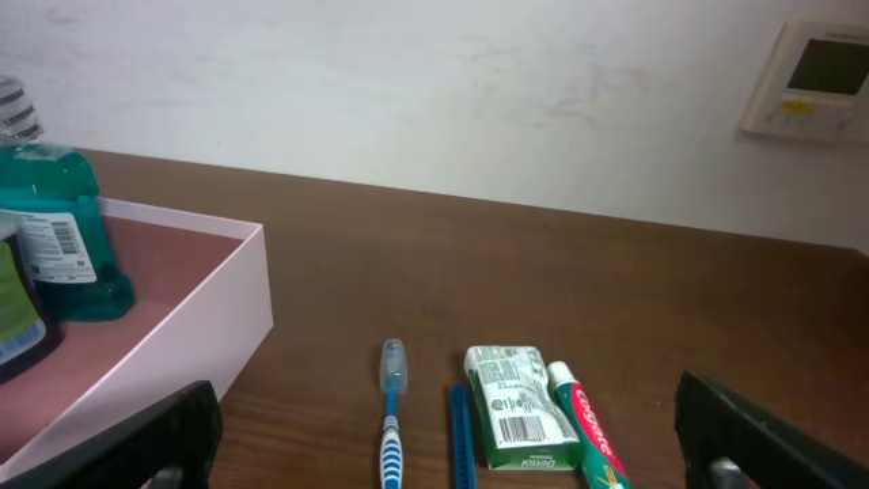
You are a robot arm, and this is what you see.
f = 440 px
1. Were the teal bottle near x=49, y=189 moved across to the gripper's other side, would it appear right of the gripper in the image?
A. yes
B. no
A. yes
2. If the wrist camera were aimed at the toothpaste tube near x=602, y=466, which way should it pan to aim at the teal bottle near x=49, y=189, left or right?
A. left
B. right
A. left
3. Told to pick the object farther right in the photo, which should the robot choose: the toothpaste tube near x=602, y=466 or the blue comb near x=459, y=414?
A. the toothpaste tube
B. the blue comb
A. the toothpaste tube
